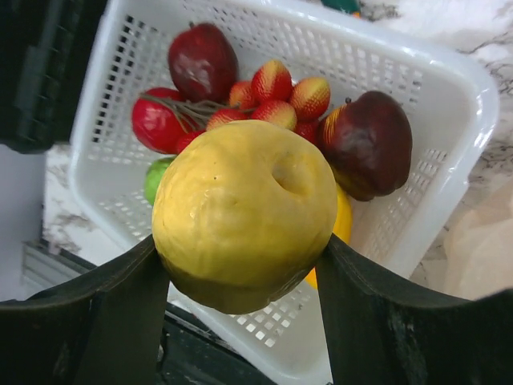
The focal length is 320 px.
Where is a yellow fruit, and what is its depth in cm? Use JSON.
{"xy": [245, 200], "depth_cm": 9.7}
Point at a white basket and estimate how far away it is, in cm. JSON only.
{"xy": [449, 95], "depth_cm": 19.5}
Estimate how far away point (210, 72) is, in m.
0.301
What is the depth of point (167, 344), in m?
0.452
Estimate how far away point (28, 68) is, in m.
0.339
